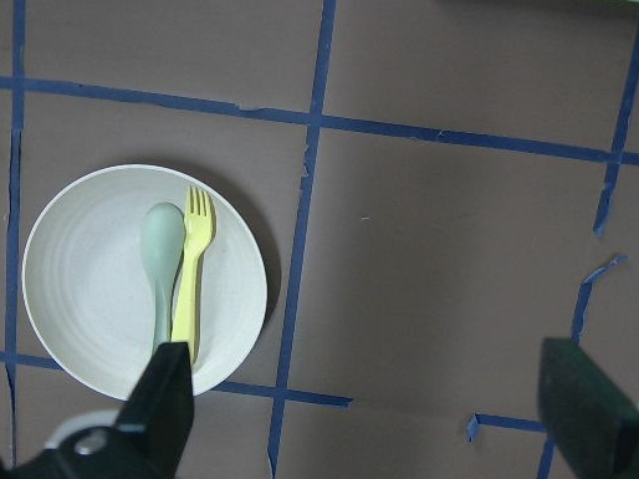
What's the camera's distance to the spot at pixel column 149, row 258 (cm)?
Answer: It's 46.9 centimeters away.
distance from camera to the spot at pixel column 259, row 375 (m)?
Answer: Roughly 0.510 meters from the viewpoint.
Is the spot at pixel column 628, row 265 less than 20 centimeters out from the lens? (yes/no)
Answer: no
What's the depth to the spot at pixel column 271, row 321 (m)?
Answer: Its depth is about 0.499 meters.
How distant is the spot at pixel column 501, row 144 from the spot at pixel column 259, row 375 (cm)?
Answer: Just about 28.0 centimeters.
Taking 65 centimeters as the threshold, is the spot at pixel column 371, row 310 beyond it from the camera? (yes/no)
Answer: no
